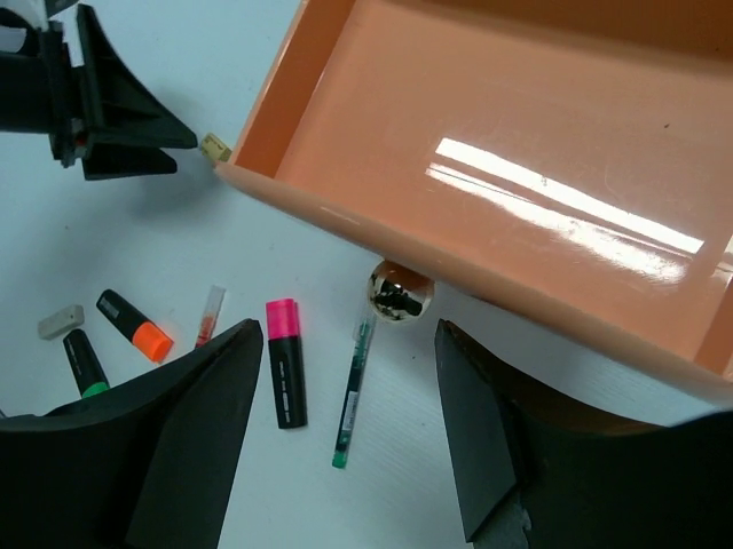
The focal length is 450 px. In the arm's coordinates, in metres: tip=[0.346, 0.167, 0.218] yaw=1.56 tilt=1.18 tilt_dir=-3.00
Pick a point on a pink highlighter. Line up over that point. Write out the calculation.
Pink highlighter: pixel (283, 325)
Going straight down, the gripper lands at: (451, 372)
Offset right in the image ≈ -0.135 m
Offset up in the image ≈ 0.040 m
Image right, in the arm's axes = (cos(yaw), sin(yaw)) = (cos(1.56), sin(1.56)) = (0.011, 1.000)
Image up, in the arm's axes = (-sin(yaw), cos(yaw)) = (-1.000, 0.011)
Move = offset right × image right + offset up × image up = -0.135 × (0.011, 1.000) + 0.040 × (-1.000, 0.011) = (-0.041, -0.135) m
Goal = tip + move = (0.346, 0.167) + (-0.041, -0.135) = (0.305, 0.032) m
Length of the move = √((-0.041)² + (-0.135)²) = 0.141 m
Lined up before the move (within 0.02 m)? 0.141 ≥ 0.02, so no
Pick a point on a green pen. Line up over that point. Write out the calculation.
Green pen: pixel (364, 342)
Going straight down, the gripper lands at: (451, 372)
Offset right in the image ≈ -0.067 m
Offset up in the image ≈ 0.024 m
Image right, in the arm's axes = (cos(yaw), sin(yaw)) = (cos(1.56), sin(1.56)) = (0.011, 1.000)
Image up, in the arm's axes = (-sin(yaw), cos(yaw)) = (-1.000, 0.011)
Move = offset right × image right + offset up × image up = -0.067 × (0.011, 1.000) + 0.024 × (-1.000, 0.011) = (-0.025, -0.067) m
Goal = tip + move = (0.346, 0.167) + (-0.025, -0.067) = (0.321, 0.100) m
Length of the move = √((-0.025)² + (-0.067)²) = 0.072 m
Lined up before the move (within 0.02 m)? 0.072 ≥ 0.02, so no
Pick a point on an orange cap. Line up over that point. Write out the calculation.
Orange cap: pixel (149, 337)
Going straight down, the gripper lands at: (451, 372)
Offset right in the image ≈ -0.280 m
Offset up in the image ≈ 0.034 m
Image right, in the arm's axes = (cos(yaw), sin(yaw)) = (cos(1.56), sin(1.56)) = (0.011, 1.000)
Image up, in the arm's axes = (-sin(yaw), cos(yaw)) = (-1.000, 0.011)
Move = offset right × image right + offset up × image up = -0.280 × (0.011, 1.000) + 0.034 × (-1.000, 0.011) = (-0.037, -0.280) m
Goal = tip + move = (0.346, 0.167) + (-0.037, -0.280) = (0.309, -0.113) m
Length of the move = √((-0.037)² + (-0.280)²) = 0.282 m
Lined up before the move (within 0.02 m)? 0.282 ≥ 0.02, so no
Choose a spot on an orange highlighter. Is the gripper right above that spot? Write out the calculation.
Orange highlighter: pixel (131, 323)
Going straight down, the gripper lands at: (451, 372)
Offset right in the image ≈ -0.307 m
Offset up in the image ≈ 0.050 m
Image right, in the arm's axes = (cos(yaw), sin(yaw)) = (cos(1.56), sin(1.56)) = (0.011, 1.000)
Image up, in the arm's axes = (-sin(yaw), cos(yaw)) = (-1.000, 0.011)
Move = offset right × image right + offset up × image up = -0.307 × (0.011, 1.000) + 0.050 × (-1.000, 0.011) = (-0.053, -0.306) m
Goal = tip + move = (0.346, 0.167) + (-0.053, -0.306) = (0.293, -0.139) m
Length of the move = √((-0.053)² + (-0.306)²) = 0.311 m
Lined up (within 0.02 m)? 0.311 ≥ 0.02, so no
